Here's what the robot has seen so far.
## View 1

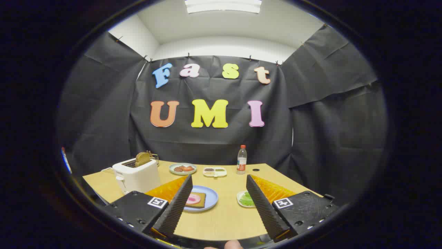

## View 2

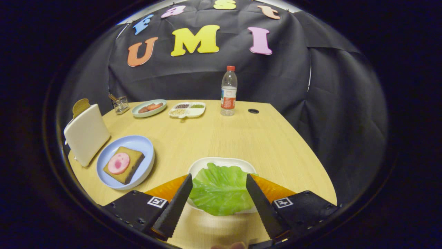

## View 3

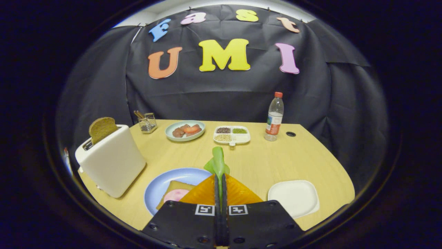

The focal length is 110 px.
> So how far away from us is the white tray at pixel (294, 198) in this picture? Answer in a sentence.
The depth of the white tray at pixel (294, 198) is 0.166m.
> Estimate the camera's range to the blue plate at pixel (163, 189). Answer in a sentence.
The z-distance from the camera to the blue plate at pixel (163, 189) is 0.200m.
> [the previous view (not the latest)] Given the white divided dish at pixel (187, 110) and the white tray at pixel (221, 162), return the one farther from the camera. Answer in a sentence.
Of the pair the white divided dish at pixel (187, 110) and the white tray at pixel (221, 162), the one farther out is the white divided dish.
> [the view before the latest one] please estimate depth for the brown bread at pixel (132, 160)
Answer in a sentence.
Along the camera's viewing axis, the brown bread at pixel (132, 160) is 0.180m out.
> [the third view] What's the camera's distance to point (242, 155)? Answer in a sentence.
The distance between the lens and point (242, 155) is 0.372m.
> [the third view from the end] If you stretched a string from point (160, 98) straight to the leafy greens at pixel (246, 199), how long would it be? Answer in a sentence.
Going straight from point (160, 98) to the leafy greens at pixel (246, 199) covers 1.257m.
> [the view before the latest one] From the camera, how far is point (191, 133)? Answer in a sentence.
Point (191, 133) is at a depth of 0.345m.
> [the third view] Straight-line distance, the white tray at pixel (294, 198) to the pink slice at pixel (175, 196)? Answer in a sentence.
The direct distance between the white tray at pixel (294, 198) and the pink slice at pixel (175, 196) works out to 0.267m.
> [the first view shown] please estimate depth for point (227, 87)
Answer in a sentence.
Judging by eye, point (227, 87) is 1.103m from the camera.
